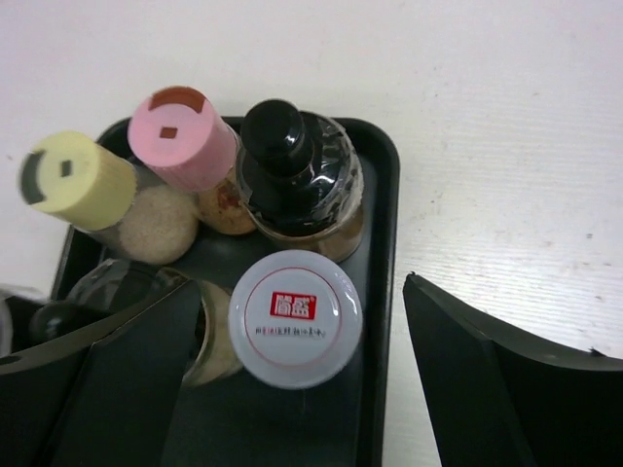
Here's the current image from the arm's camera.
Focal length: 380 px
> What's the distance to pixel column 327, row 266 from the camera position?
From the viewpoint of this photo, pixel column 327, row 266 is 17.5 centimeters away.
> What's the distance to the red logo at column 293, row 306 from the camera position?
From the viewpoint of this photo, the red logo at column 293, row 306 is 17.2 centimeters away.
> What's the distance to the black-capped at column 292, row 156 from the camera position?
From the viewpoint of this photo, the black-capped at column 292, row 156 is 15.0 centimeters away.
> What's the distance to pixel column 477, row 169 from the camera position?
From the viewpoint of this photo, pixel column 477, row 169 is 27.5 centimeters away.
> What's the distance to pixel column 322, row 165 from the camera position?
From the viewpoint of this photo, pixel column 322, row 165 is 16.7 centimeters away.
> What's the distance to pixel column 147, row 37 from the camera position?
From the viewpoint of this photo, pixel column 147, row 37 is 35.4 centimeters away.
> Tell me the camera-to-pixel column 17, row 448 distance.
The distance between the lens and pixel column 17, row 448 is 6.3 centimeters.
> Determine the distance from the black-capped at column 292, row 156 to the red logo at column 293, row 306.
The distance from the black-capped at column 292, row 156 to the red logo at column 293, row 306 is 6.6 centimeters.
